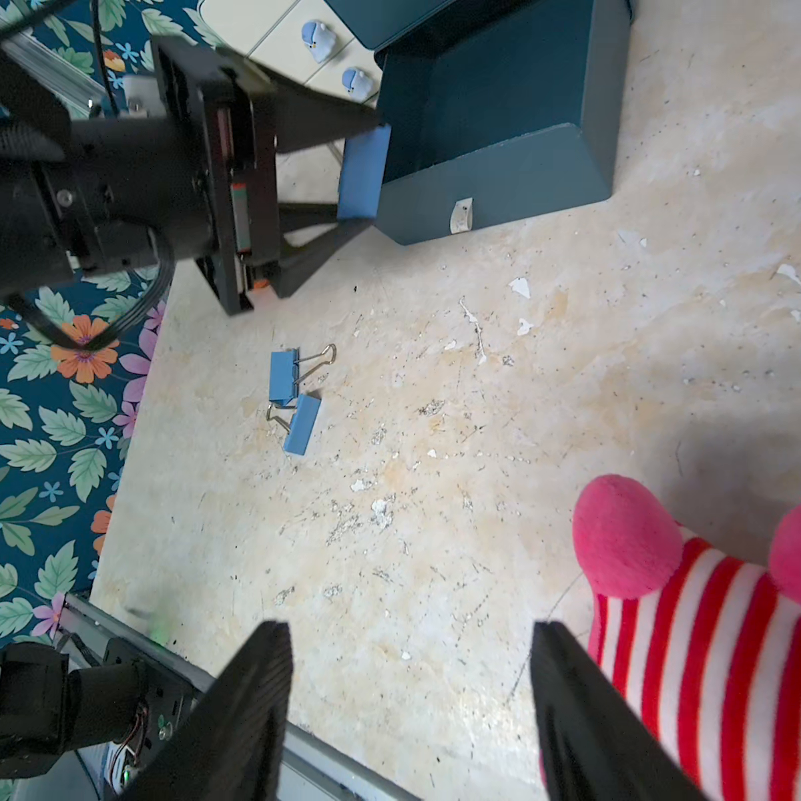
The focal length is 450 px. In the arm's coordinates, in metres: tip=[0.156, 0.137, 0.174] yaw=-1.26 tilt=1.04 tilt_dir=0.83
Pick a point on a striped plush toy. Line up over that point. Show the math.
Striped plush toy: pixel (789, 705)
Going straight down, the gripper lands at: (596, 618)
Gap right in the picture ≈ 0.056 m
Gap up in the picture ≈ -0.018 m
Picture right, in the arm's axes = (cos(yaw), sin(yaw)) = (cos(-1.26), sin(-1.26)) = (0.306, -0.952)
Picture up, in the arm's axes = (-sin(yaw), cos(yaw)) = (0.952, 0.306)
Move = gap right * picture right + gap up * picture up = 0.056 * (0.306, -0.952) + (-0.018) * (0.952, 0.306) = (0.000, -0.059) m
Target = tip + move = (0.156, 0.137) + (0.000, -0.059) = (0.156, 0.078) m
Length of the move = sqrt(0.000^2 + (-0.059)^2) = 0.059 m
Lined up before the move (within 0.02 m)? 0.059 >= 0.02, so no
